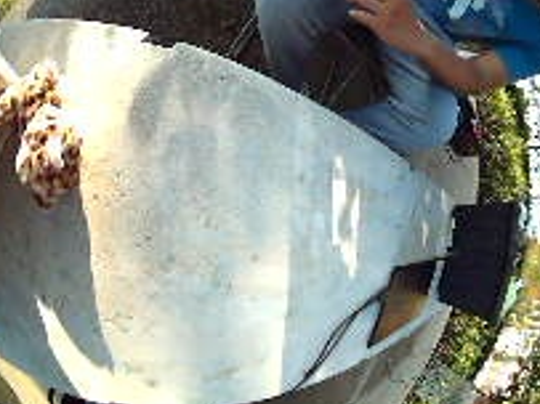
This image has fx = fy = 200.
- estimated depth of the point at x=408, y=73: 13.9 inches.
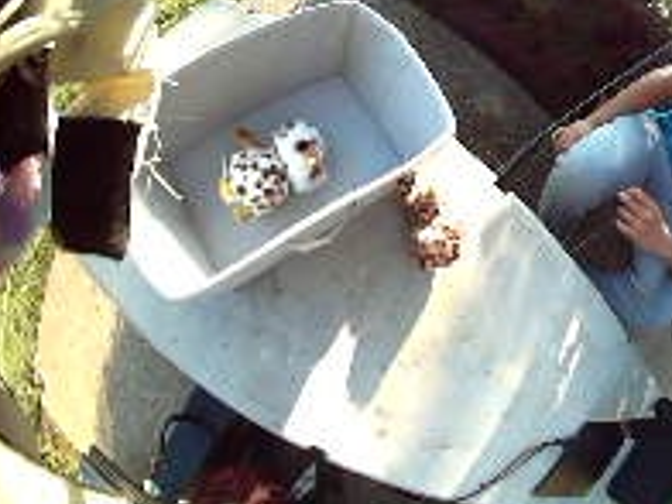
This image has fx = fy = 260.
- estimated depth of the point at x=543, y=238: 15.9 inches.
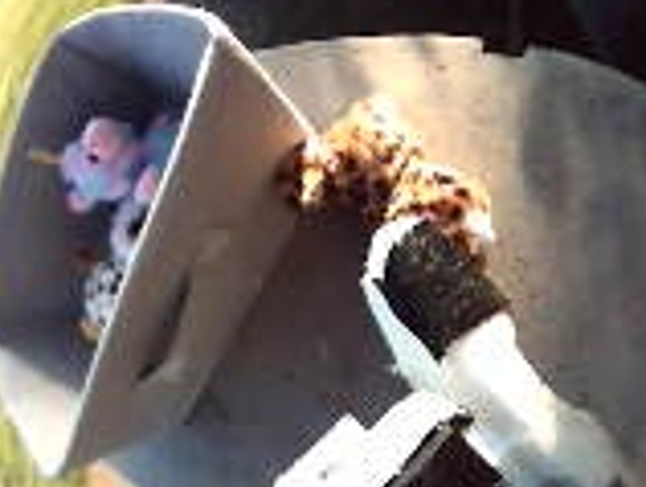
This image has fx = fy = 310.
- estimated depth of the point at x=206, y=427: 11.2 inches.
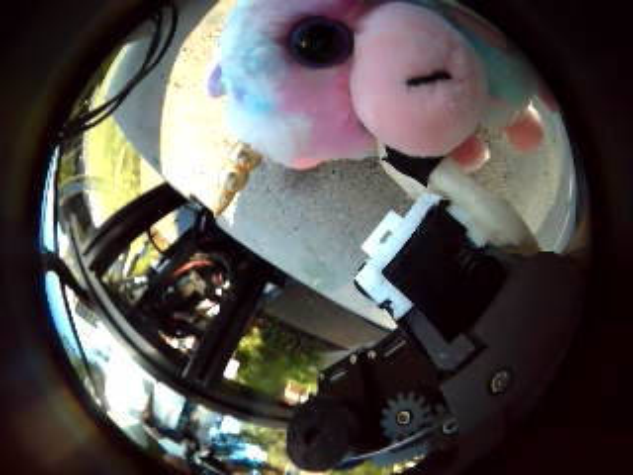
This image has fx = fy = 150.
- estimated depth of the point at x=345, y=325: 50.9 inches.
